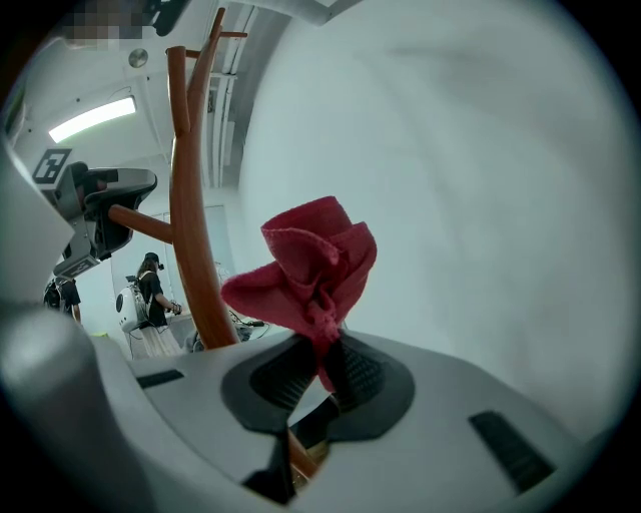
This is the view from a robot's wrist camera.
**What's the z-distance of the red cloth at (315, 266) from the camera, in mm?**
98

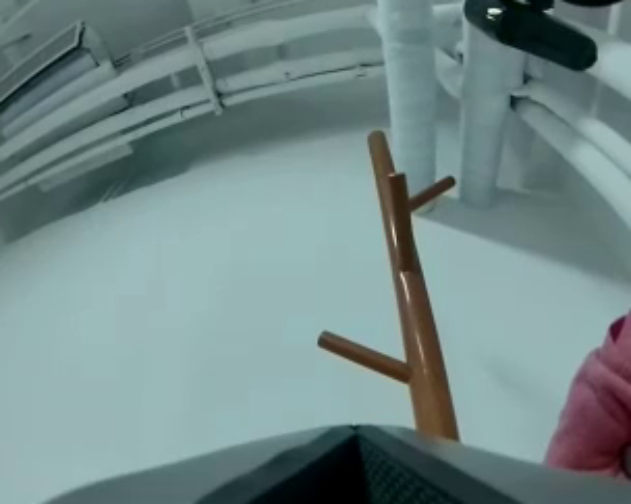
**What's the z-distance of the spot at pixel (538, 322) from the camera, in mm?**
603

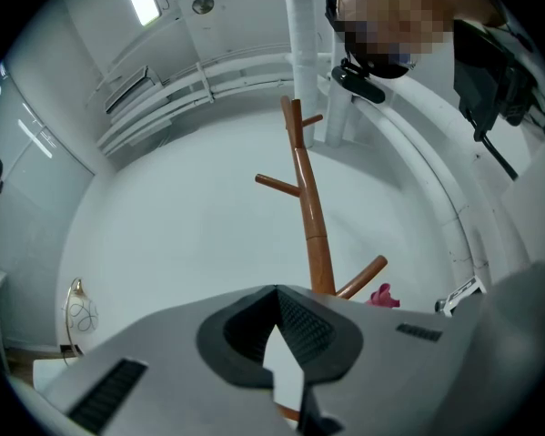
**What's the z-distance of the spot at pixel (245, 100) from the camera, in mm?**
1502

